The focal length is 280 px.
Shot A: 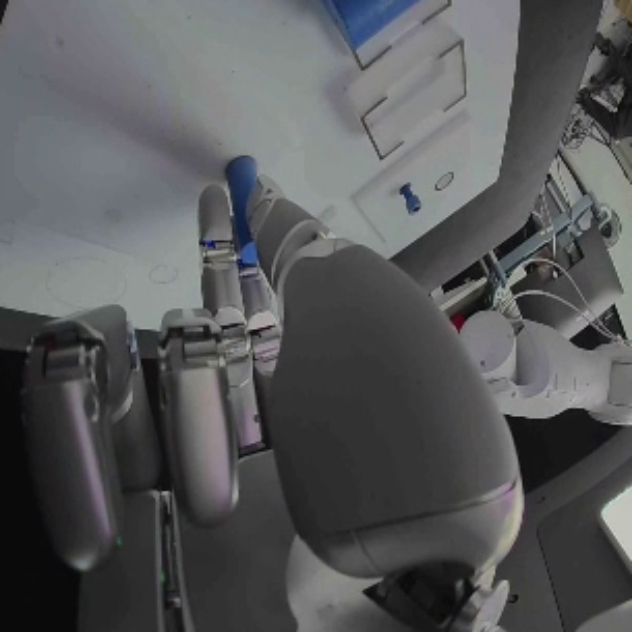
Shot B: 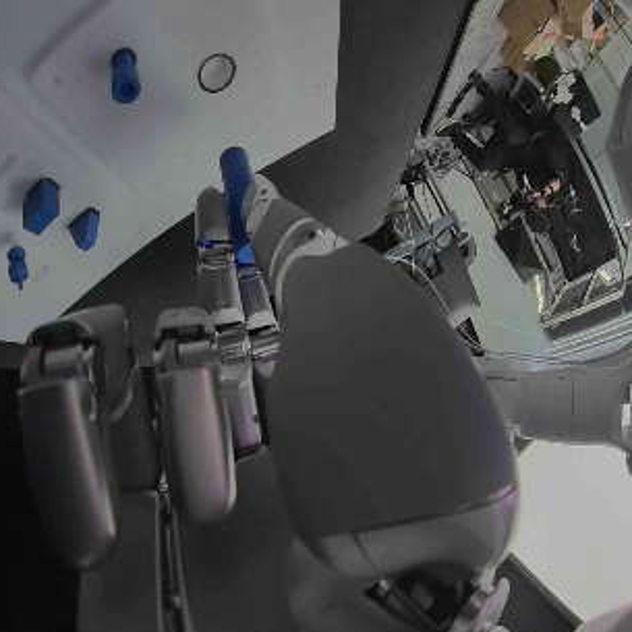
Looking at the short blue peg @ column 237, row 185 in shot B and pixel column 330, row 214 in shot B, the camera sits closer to the short blue peg @ column 237, row 185 in shot B.
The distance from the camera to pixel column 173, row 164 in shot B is 16.2 cm.
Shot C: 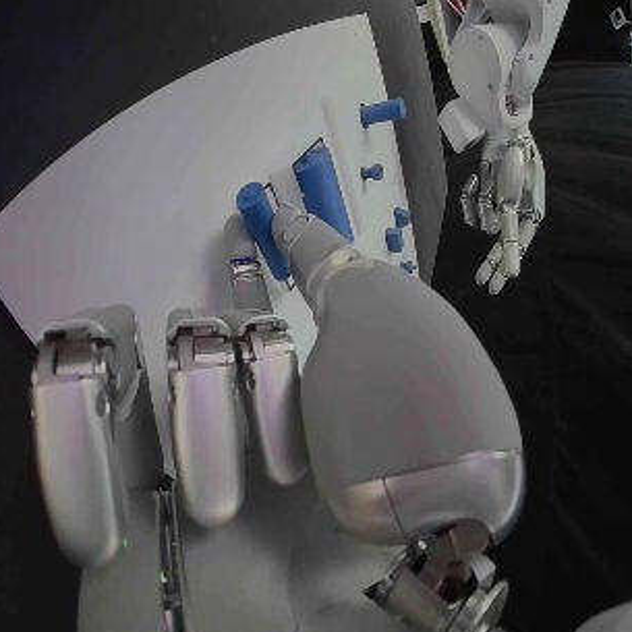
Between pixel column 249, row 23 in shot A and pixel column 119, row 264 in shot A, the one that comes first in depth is pixel column 249, row 23 in shot A.
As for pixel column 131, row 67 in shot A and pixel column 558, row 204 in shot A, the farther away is pixel column 558, row 204 in shot A.
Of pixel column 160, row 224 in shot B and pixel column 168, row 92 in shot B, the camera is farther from pixel column 160, row 224 in shot B.
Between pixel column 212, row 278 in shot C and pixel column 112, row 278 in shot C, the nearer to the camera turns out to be pixel column 112, row 278 in shot C.
